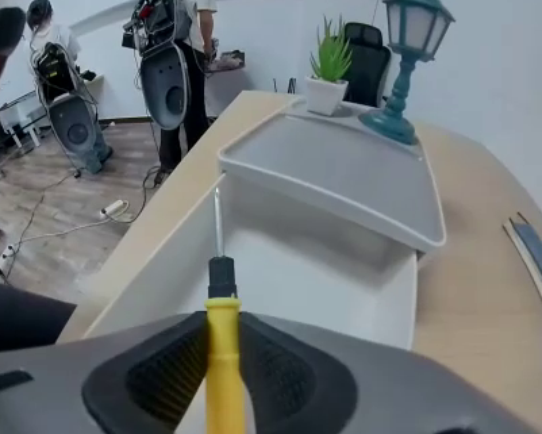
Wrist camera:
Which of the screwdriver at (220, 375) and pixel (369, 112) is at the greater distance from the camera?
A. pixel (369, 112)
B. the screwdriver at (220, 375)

A. pixel (369, 112)

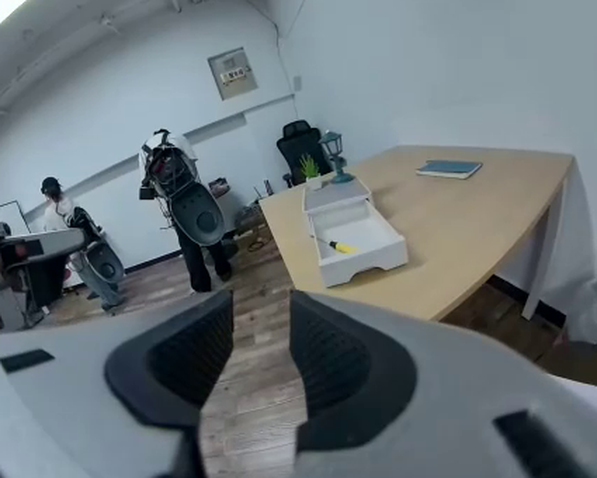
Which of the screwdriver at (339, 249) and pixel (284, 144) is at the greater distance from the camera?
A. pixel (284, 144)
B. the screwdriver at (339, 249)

A. pixel (284, 144)

